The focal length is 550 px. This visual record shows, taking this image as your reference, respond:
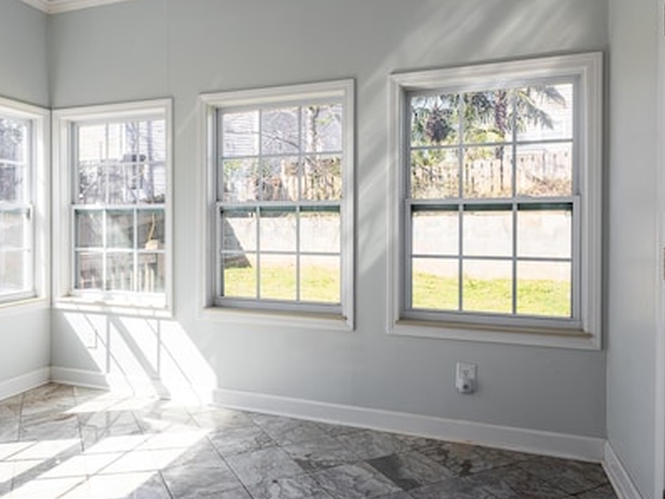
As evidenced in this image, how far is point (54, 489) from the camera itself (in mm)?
2511

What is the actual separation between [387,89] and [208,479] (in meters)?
2.41

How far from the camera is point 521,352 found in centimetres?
323

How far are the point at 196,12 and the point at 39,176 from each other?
175 centimetres

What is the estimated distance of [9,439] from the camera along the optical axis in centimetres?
305

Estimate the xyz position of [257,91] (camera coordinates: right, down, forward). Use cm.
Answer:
(-51, -105, 357)

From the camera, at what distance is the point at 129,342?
395 cm

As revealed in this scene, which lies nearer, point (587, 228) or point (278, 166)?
point (587, 228)

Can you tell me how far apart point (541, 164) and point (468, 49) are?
2.59ft

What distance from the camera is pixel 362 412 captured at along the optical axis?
3.48m

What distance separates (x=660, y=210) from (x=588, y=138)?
3.39 ft

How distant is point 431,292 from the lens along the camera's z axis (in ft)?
11.4

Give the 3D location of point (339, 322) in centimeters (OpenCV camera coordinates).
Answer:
(3, 46, 349)

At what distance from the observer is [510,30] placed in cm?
316

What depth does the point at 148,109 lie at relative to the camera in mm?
3835

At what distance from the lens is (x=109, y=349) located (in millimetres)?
4011

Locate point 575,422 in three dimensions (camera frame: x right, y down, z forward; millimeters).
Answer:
(1310, 944, 3170)

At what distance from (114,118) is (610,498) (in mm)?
3859

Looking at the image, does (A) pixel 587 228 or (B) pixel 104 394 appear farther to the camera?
(B) pixel 104 394

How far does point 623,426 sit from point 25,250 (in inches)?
157
